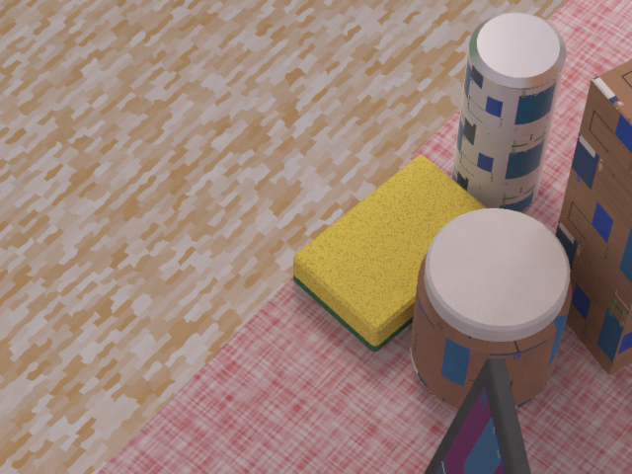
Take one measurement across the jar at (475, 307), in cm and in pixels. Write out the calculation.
True size ≈ 8.0 cm
Edges: (414, 301), (566, 318)
Size in pixels = √((566 − 414)² + (318 − 301)²) = 153 px
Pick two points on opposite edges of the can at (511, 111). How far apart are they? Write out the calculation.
True size ≈ 5.2 cm
Edges: (461, 104), (553, 117)
Size in pixels = √((553 − 461)² + (117 − 104)²) = 93 px
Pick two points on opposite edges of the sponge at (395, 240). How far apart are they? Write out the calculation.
True size ≈ 10.9 cm
Edges: (330, 313), (452, 179)
Size in pixels = √((452 − 330)² + (313 − 179)²) = 181 px
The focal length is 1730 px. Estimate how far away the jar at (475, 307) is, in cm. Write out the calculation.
Depth = focal length × true size / size in pixels = 1730 × 8.0 / 153 = 90.5 cm
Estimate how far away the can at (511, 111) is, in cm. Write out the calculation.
Depth = focal length × true size / size in pixels = 1730 × 5.2 / 93 = 96.7 cm
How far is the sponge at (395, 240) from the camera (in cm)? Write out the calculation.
Depth = focal length × true size / size in pixels = 1730 × 10.9 / 181 = 104.2 cm
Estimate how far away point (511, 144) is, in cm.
97.2
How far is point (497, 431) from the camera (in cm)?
73.9
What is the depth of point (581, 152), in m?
0.886
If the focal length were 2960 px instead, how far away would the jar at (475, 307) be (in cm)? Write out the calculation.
Depth = focal length × true size / size in pixels = 2960 × 8.0 / 153 = 154.8 cm
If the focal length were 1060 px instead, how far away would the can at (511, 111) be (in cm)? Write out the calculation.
Depth = focal length × true size / size in pixels = 1060 × 5.2 / 93 = 59.3 cm
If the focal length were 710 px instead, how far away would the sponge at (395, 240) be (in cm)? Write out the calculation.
Depth = focal length × true size / size in pixels = 710 × 10.9 / 181 = 42.8 cm
